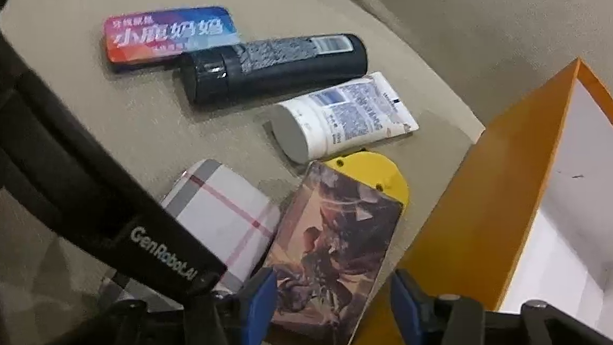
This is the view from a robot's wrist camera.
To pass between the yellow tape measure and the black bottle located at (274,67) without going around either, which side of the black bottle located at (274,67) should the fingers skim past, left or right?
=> right
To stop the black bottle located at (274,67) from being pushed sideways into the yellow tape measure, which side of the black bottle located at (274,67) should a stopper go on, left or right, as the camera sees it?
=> right
